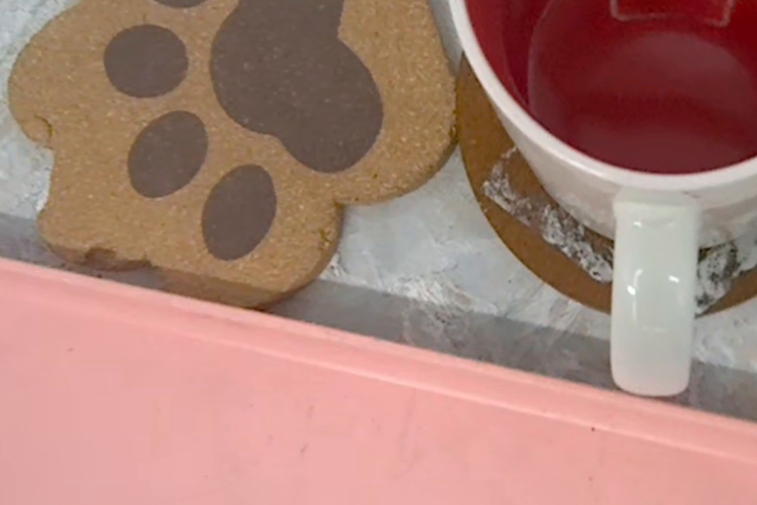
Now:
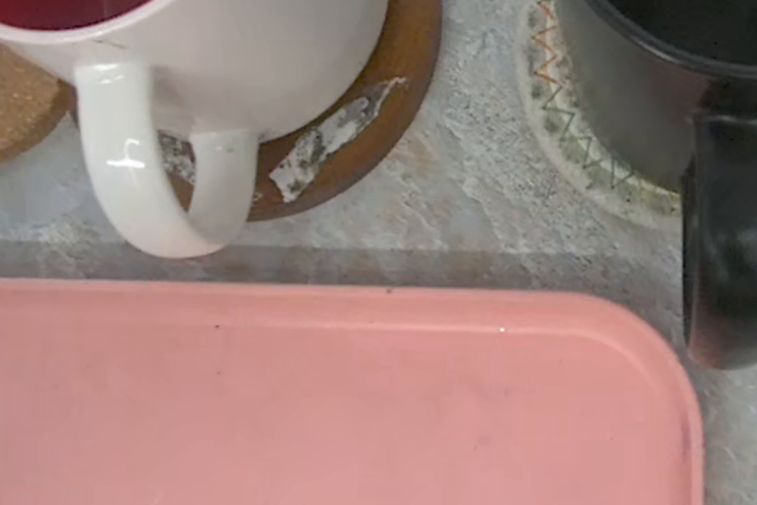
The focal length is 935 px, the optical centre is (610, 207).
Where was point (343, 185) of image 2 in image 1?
[738, 299]
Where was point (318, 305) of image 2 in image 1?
[711, 430]
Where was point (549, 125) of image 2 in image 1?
out of view
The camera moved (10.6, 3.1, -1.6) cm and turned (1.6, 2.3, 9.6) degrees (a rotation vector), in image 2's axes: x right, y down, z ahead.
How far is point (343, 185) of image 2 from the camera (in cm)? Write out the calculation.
Match in image 1: (738, 299)
Lens distortion: small
With the camera's turn undone = (738, 299) rotated by (-1.6, -2.3, -9.6) degrees = (716, 305)
Disparity in x = 716 - 343 = 373 px
Pixels from centre = 716 - 610 = 106 px
Depth = (focal length × move right - pixels from centre × move ahead) / disparity = (935 × 10.6 - 106 × (-1.6)) / 373 = (9911 - (-169.6)) / 373 = 10080.6 / 373 = 27.0 cm
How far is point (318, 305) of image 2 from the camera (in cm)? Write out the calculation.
Match in image 1: (711, 430)
Lens distortion: small, but non-square pixels can throw off triangulation
Estimated depth ≈ 25.7 cm
